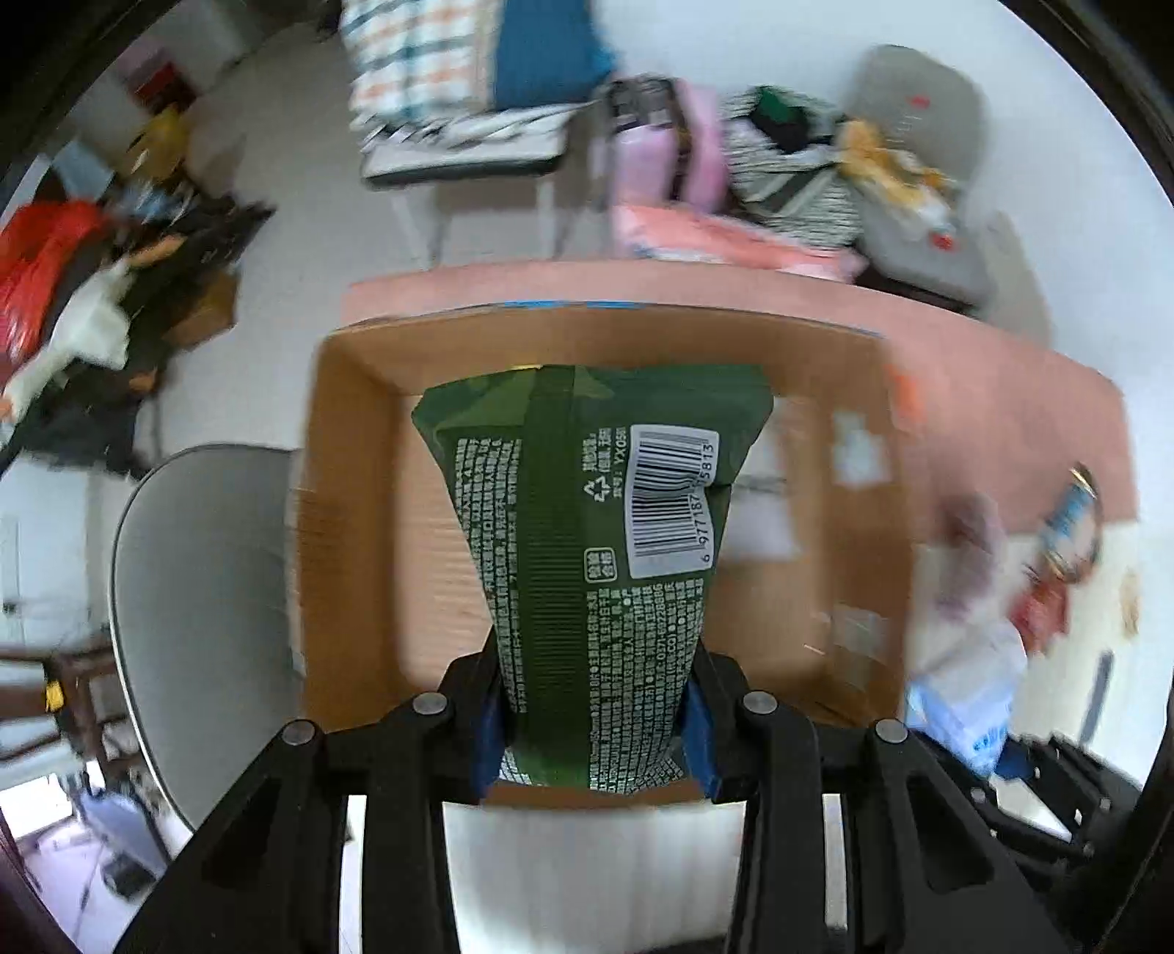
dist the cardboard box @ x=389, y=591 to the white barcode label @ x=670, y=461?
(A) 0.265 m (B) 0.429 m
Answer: (A)
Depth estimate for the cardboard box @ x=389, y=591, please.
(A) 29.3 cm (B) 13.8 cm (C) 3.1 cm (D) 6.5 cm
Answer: (A)
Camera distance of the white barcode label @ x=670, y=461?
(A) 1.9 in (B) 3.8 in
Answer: (B)
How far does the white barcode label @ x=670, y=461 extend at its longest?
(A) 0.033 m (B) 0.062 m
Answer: (A)
